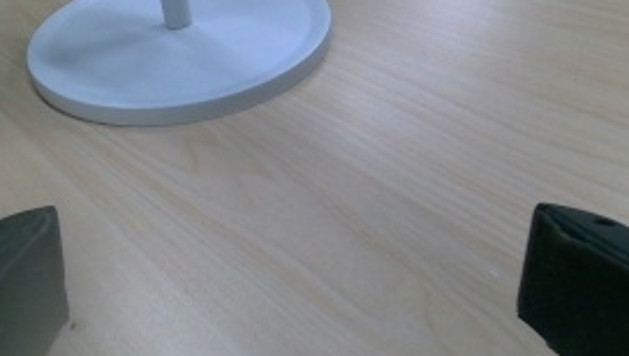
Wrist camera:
Can you tell how far pixel (359, 236) is from the camera?
approx. 21.5cm
Please give distance of pixel (359, 236) from pixel (470, 347).
approx. 6.0cm
Need the farther of pixel (470, 347) and pixel (33, 40) from the camera.
pixel (33, 40)
So how far away from us is pixel (493, 301) in this picture?
approx. 19.3cm
Depth estimate for pixel (158, 352), please.
approx. 17.3cm
